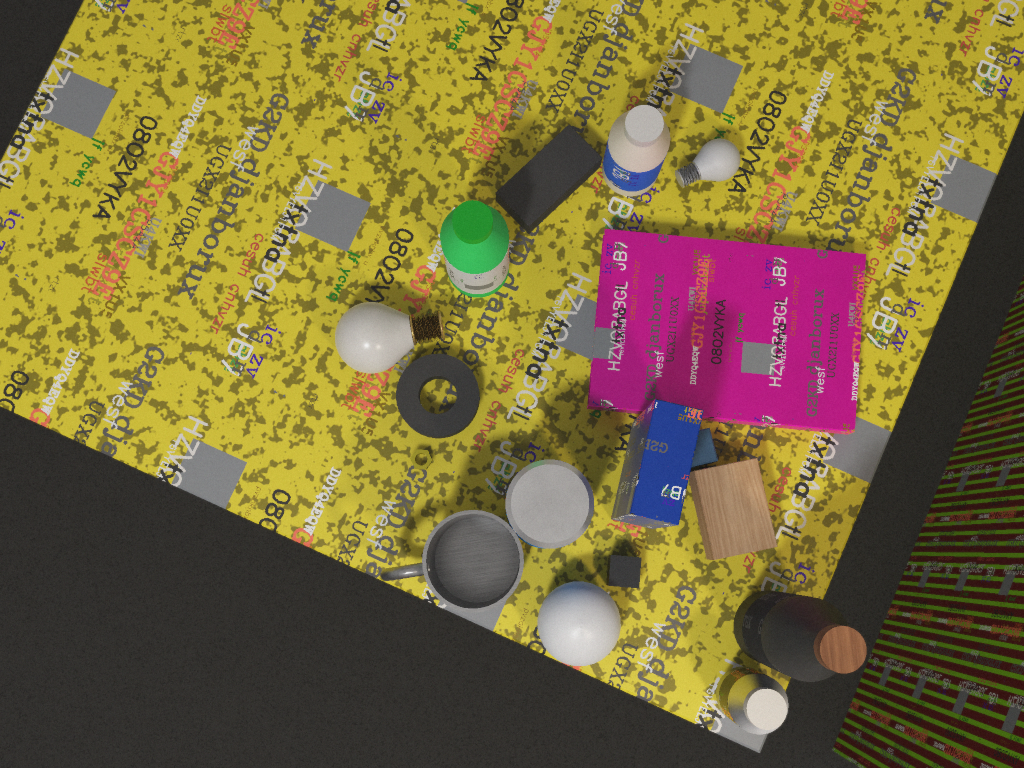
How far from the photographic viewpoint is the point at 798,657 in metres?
0.860

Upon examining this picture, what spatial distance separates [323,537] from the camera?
1040 mm

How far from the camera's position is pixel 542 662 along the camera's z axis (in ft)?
6.272

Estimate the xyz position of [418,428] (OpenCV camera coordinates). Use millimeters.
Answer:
(-77, 37, 1032)

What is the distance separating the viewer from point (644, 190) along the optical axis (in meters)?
1.069

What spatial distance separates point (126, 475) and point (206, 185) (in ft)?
3.232

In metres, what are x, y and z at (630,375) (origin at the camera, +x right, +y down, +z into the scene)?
(0.098, -0.007, 1.035)

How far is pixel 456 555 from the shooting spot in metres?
1.034

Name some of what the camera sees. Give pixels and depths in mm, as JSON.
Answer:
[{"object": "bottle", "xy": [475, 248], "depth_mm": 937}]

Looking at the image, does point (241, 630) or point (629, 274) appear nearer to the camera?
point (629, 274)

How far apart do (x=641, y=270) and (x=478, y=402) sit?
0.578 ft

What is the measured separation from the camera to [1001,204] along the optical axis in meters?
2.006

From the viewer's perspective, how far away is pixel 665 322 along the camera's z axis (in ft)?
3.414

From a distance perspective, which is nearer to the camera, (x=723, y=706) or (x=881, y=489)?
(x=723, y=706)

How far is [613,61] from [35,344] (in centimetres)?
55.5

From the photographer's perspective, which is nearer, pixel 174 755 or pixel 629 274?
pixel 629 274

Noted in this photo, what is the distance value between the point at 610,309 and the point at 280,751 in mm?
1140

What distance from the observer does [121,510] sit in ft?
6.371
